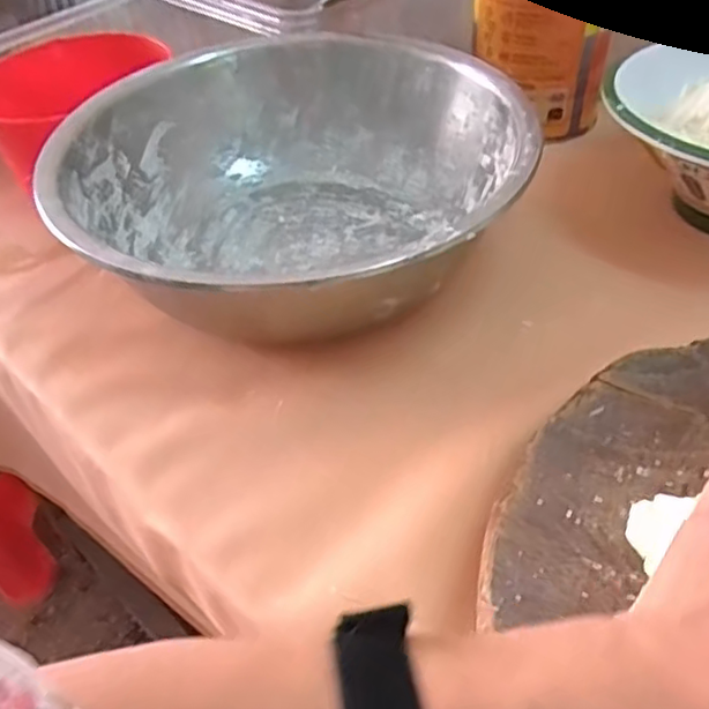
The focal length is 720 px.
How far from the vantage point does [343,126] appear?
0.66 meters

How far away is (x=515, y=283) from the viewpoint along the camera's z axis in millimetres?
525

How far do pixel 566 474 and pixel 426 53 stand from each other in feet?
1.26

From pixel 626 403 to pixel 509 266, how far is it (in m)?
0.18

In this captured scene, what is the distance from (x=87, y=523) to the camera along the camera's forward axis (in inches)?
30.13

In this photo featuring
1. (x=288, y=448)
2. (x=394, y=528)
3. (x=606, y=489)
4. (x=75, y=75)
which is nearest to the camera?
(x=606, y=489)

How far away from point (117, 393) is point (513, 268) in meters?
0.30

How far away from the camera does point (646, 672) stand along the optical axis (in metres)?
0.19

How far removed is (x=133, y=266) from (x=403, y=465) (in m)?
0.20

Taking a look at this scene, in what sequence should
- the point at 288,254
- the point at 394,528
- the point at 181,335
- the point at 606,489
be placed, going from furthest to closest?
the point at 288,254 → the point at 181,335 → the point at 394,528 → the point at 606,489

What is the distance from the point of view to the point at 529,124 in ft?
1.59

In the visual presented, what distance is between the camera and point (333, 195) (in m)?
0.64

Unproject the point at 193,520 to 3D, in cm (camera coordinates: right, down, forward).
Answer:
(-9.0, 9.3, 40.2)

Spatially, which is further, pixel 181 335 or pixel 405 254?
pixel 181 335

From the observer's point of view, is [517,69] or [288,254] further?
[517,69]

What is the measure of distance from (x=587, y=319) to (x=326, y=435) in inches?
7.96

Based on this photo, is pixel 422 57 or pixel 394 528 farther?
pixel 422 57

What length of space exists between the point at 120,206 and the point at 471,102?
0.29 meters

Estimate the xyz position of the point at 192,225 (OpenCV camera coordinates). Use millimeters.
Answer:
(-140, -111, 615)

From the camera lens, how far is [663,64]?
1.796 feet

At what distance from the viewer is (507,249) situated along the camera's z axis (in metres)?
0.56

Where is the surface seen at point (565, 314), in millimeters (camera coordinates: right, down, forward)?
(148, -28, 504)

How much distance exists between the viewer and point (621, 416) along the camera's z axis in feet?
1.26
